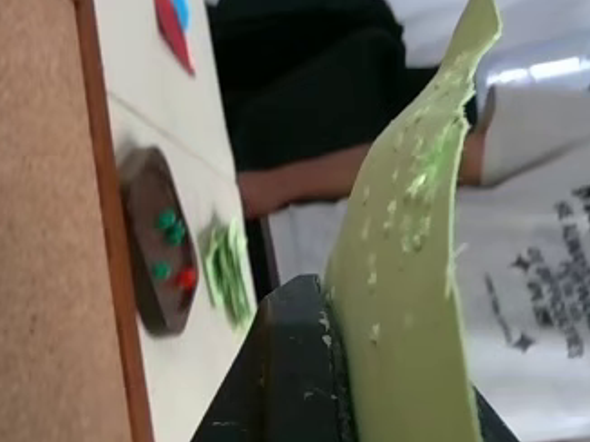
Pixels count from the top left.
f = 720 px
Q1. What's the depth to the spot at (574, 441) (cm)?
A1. About 90.4 centimeters

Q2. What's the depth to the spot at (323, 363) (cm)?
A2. About 7.1 centimeters

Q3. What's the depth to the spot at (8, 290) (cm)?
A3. About 21.3 centimeters

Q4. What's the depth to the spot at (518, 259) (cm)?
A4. About 87.8 centimeters

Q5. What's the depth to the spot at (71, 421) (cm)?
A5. About 23.7 centimeters

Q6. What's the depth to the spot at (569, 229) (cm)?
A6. About 88.5 centimeters

